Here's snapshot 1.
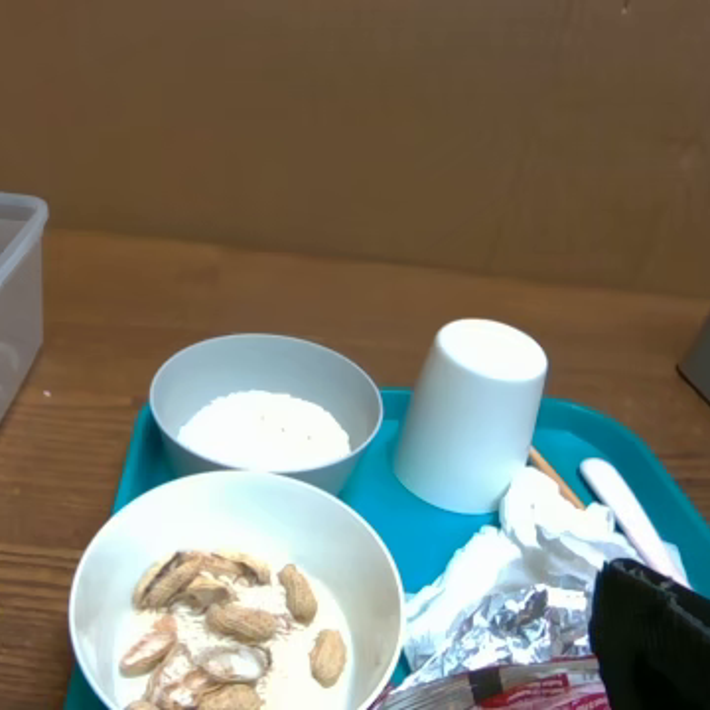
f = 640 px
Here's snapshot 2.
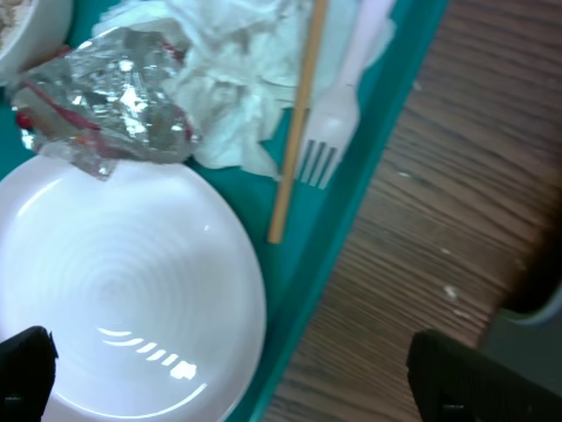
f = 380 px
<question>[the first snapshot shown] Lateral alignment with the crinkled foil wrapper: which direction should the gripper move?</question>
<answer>Right</answer>
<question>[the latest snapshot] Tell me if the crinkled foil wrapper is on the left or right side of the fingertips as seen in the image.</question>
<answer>Left</answer>
